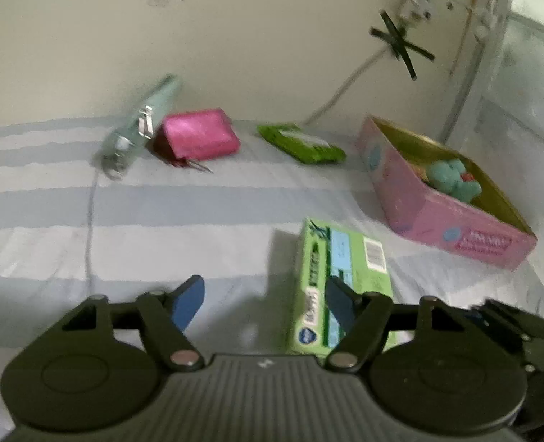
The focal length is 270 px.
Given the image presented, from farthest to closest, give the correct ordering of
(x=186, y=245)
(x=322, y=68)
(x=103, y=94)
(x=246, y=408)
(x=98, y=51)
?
(x=322, y=68), (x=103, y=94), (x=98, y=51), (x=186, y=245), (x=246, y=408)

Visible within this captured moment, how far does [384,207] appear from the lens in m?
0.323

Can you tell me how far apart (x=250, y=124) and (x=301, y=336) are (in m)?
0.396

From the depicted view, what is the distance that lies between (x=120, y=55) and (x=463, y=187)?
0.621 m

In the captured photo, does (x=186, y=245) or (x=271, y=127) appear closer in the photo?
(x=186, y=245)

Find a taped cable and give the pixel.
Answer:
[342, 91]

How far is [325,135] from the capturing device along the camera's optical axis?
1.666ft

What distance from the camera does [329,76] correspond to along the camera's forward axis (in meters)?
0.470

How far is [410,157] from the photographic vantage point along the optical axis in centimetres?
52.0

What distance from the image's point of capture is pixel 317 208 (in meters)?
0.287

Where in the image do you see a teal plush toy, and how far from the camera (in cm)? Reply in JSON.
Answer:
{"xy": [454, 179], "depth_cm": 39.4}

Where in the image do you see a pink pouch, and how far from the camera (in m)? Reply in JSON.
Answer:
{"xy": [198, 134], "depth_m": 0.302}

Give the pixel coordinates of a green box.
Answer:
(337, 274)

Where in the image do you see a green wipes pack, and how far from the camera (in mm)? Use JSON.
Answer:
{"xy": [303, 143], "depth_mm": 365}

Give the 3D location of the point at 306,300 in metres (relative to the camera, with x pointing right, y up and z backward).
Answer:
(0.022, -0.050, -0.163)

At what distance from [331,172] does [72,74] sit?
1.494 ft

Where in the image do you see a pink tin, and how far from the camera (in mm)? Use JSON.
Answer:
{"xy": [450, 220], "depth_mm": 253}

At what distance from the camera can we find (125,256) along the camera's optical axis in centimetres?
18.1

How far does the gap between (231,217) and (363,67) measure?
1.498 feet

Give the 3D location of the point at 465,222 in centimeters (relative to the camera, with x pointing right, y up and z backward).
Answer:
(22.5, -0.2, -25.1)

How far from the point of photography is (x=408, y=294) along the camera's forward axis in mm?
217

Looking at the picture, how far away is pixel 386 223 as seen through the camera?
300 mm

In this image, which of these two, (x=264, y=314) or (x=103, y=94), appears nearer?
(x=264, y=314)
